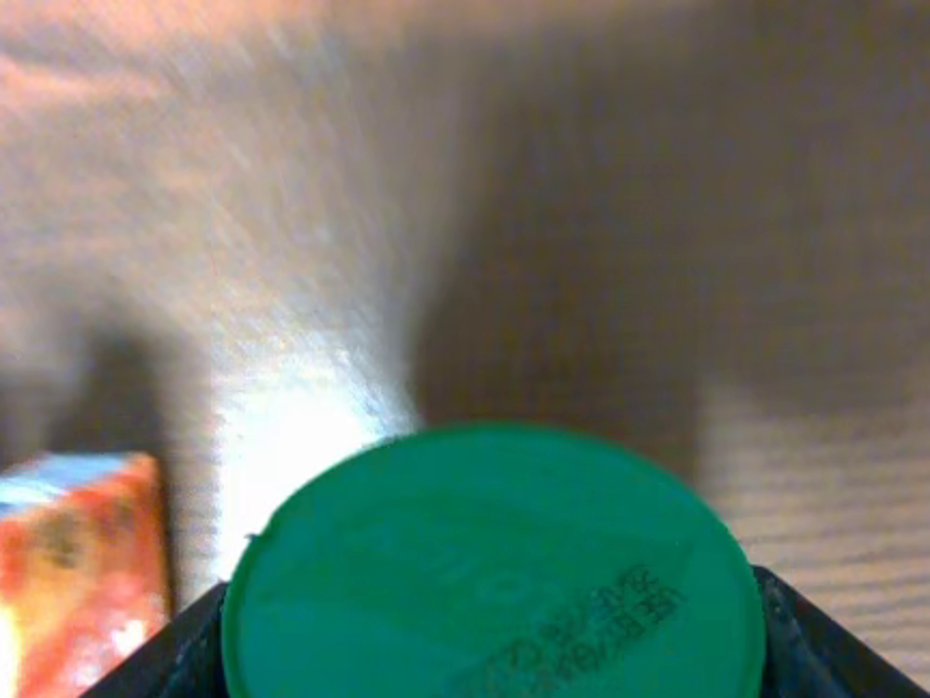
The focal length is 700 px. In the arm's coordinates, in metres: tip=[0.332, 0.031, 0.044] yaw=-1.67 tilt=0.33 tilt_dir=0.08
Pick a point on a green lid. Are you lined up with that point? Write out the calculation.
Green lid: pixel (494, 621)
Going straight down, the gripper lands at: (478, 641)
Error right in the image ~ 0.003 m
Error up in the image ~ 0.011 m
Image right, in the arm's axes = (cos(yaw), sin(yaw)) = (cos(-1.67), sin(-1.67)) = (-0.099, -0.995)
Image up, in the arm's axes = (-sin(yaw), cos(yaw)) = (0.995, -0.099)
Move = error right * image right + error up * image up = 0.003 * (-0.099, -0.995) + 0.011 * (0.995, -0.099) = (0.011, -0.004) m
Target = tip + move = (0.332, 0.031) + (0.011, -0.004) = (0.343, 0.027) m
Length of the move = sqrt(0.011**2 + (-0.004)**2) = 0.012 m
Lined up (within 0.02 m)? 0.012 < 0.02, so yes
